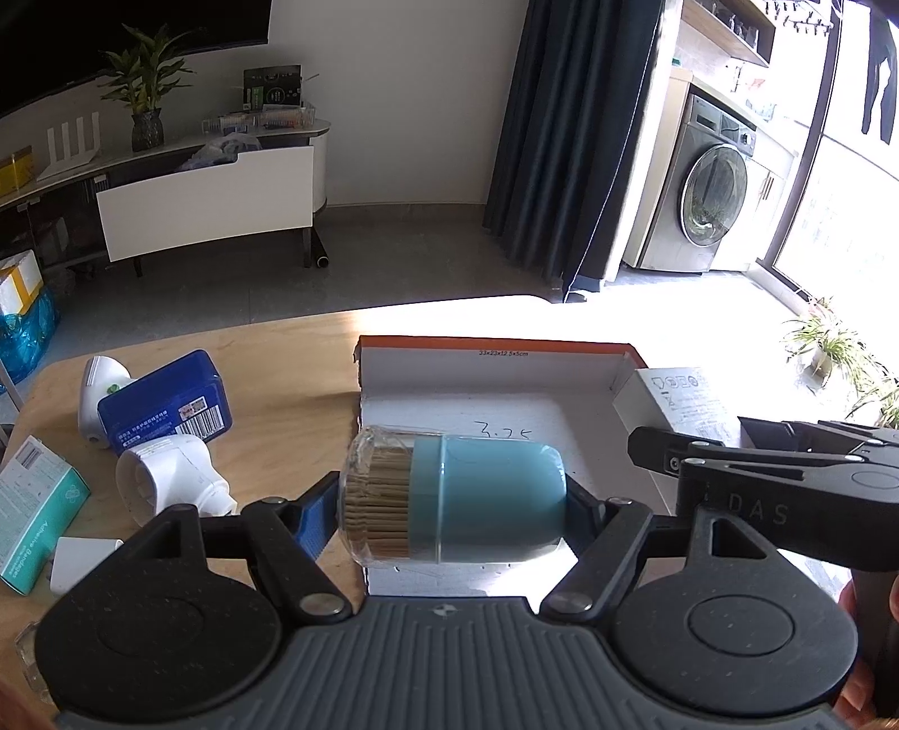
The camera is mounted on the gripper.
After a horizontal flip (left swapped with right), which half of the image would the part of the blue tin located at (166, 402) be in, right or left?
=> right
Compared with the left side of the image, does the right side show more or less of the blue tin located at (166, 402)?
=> less
